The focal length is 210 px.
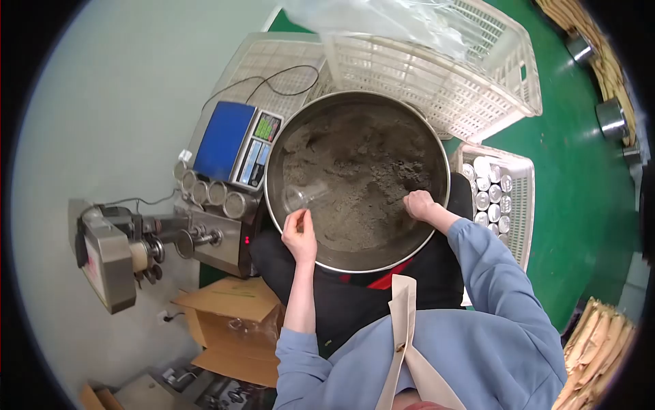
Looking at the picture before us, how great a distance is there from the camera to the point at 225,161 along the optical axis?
2.004 feet

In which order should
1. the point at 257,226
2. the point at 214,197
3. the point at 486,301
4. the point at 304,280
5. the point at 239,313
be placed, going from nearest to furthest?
1. the point at 486,301
2. the point at 304,280
3. the point at 239,313
4. the point at 214,197
5. the point at 257,226

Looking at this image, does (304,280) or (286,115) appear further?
(286,115)

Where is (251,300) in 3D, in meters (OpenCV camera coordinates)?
(-0.262, 0.283, 0.609)

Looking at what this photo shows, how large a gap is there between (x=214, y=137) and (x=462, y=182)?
2.679ft

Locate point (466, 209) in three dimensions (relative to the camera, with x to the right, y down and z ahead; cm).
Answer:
(37.4, -1.3, 50.3)

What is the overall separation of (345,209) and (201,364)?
3.140ft

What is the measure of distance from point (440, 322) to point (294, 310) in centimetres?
32.2

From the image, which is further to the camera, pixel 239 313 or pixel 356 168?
pixel 356 168

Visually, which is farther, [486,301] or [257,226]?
[257,226]

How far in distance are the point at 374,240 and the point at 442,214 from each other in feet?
1.33

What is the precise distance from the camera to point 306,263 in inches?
18.75

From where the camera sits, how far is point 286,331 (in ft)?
1.42

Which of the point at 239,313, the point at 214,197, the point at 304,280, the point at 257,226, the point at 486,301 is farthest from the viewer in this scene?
the point at 257,226

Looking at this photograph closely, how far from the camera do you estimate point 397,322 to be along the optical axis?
36.1 centimetres

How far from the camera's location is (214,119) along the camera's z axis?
62.8 centimetres

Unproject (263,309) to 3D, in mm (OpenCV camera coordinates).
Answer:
(-198, 279, 547)

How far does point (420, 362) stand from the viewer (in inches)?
8.82

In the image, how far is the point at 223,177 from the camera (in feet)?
2.02

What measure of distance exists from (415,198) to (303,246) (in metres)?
0.33

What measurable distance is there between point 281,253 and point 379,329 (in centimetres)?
30.5

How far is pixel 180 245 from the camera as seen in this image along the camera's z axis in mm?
586

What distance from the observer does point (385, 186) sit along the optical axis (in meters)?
0.73
